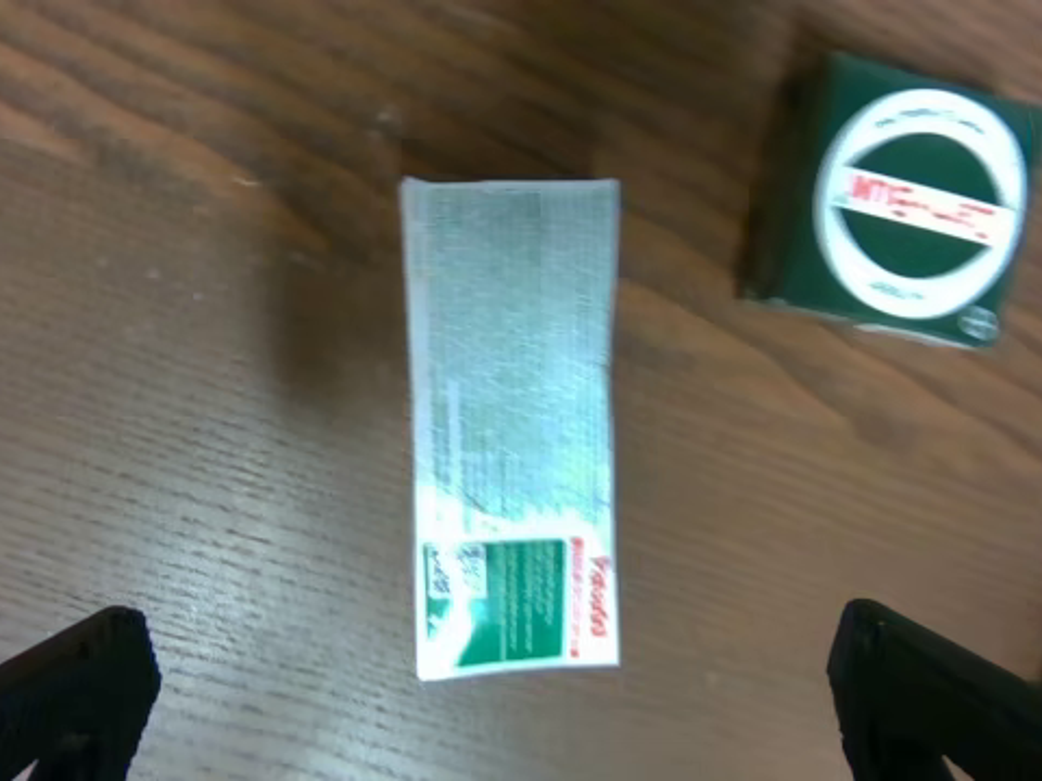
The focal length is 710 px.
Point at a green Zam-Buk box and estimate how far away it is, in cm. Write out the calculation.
Location: (897, 198)
Opposite edges: (866, 325), (929, 79)
Apparent span = √((929 - 866)² + (325 - 79)²) = 254 px
True span ≈ 6.3 cm
Depth = focal length × true span / apparent span = 710 × 6.3 / 254 = 17.6 cm
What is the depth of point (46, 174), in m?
0.171
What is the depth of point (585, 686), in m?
0.209
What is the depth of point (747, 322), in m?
0.202
